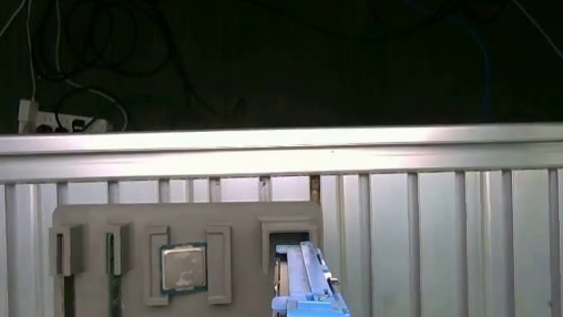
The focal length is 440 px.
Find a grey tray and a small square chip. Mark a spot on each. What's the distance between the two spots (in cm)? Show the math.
Grey tray: pixel (241, 223), depth: about 34.2 cm
Small square chip: pixel (182, 268), depth: about 32.8 cm
Offset across the image: about 5.4 cm
Depth offset = 34.2 - 32.8 = 1.4 cm
Total distance = sqrt(offset across the image^2 + depth offset^2) = sqrt(5.4^2 + 1.4^2) = 5.6 cm
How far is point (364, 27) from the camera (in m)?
1.196
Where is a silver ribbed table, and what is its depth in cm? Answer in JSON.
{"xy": [485, 268], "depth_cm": 36.0}
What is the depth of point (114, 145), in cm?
34.5
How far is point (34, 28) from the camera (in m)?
1.167
